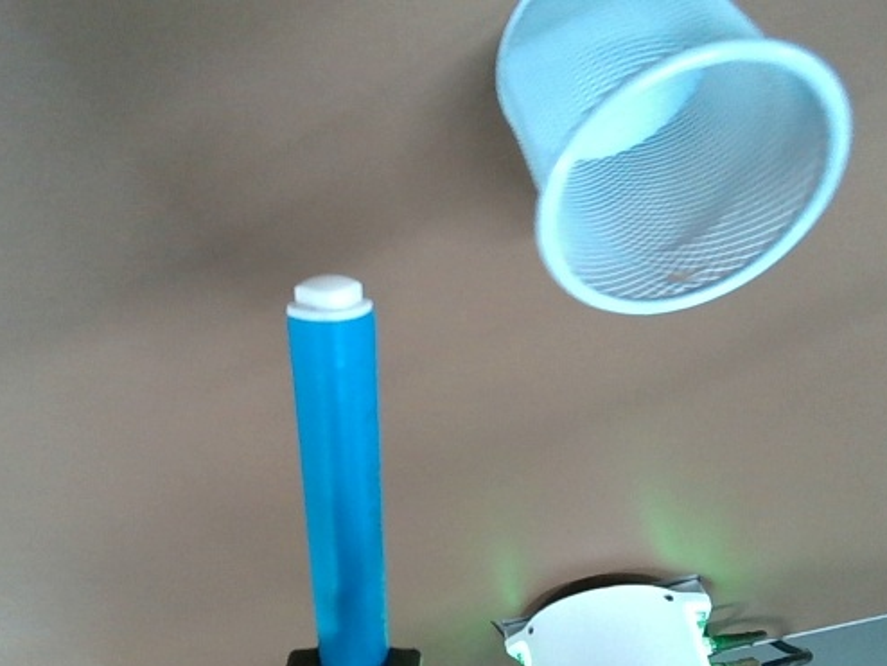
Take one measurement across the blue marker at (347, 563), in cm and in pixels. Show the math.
Physical size ≈ 1.4 cm
Edges: (312, 567), (383, 561)
Size in pixels = √((383 − 312)² + (567 − 561)²) = 71 px
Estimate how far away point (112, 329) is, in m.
0.35
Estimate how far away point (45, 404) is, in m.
0.39
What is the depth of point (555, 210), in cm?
20.6
